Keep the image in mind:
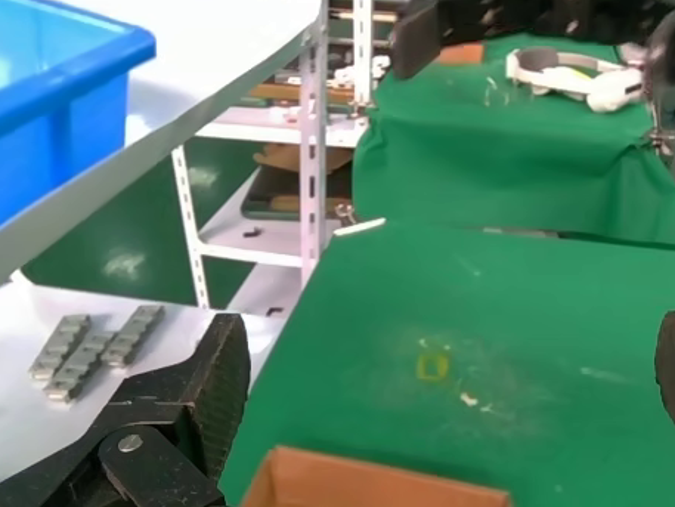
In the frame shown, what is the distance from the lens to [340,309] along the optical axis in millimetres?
705

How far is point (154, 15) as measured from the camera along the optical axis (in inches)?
26.01

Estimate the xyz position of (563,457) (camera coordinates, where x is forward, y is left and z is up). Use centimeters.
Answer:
(52.6, -19.4, -17.5)

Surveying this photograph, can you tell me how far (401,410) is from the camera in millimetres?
573

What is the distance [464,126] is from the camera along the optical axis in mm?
1371

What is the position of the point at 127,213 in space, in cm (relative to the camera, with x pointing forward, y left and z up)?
(274.0, 84.6, 15.8)

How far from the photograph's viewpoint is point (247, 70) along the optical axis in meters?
0.539

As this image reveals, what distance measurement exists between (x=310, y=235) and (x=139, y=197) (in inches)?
85.58

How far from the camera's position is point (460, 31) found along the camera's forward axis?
0.311 metres

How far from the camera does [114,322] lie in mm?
901

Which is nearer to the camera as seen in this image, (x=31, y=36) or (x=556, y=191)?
(x=31, y=36)

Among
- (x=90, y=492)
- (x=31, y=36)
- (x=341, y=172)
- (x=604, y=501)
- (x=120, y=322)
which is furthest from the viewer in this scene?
(x=341, y=172)

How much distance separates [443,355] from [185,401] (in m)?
0.543

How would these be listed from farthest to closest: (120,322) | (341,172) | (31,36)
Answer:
(341,172)
(120,322)
(31,36)

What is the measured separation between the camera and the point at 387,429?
1.819ft

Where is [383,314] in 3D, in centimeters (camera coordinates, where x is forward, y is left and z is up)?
(69.9, -5.1, -6.7)

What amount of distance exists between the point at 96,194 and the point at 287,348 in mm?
323

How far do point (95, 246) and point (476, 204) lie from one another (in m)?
1.619

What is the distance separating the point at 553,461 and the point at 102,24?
460 millimetres

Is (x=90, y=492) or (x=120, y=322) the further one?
(x=120, y=322)

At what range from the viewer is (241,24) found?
0.665m

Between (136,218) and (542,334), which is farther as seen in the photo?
(136,218)

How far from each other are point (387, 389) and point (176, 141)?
0.298m
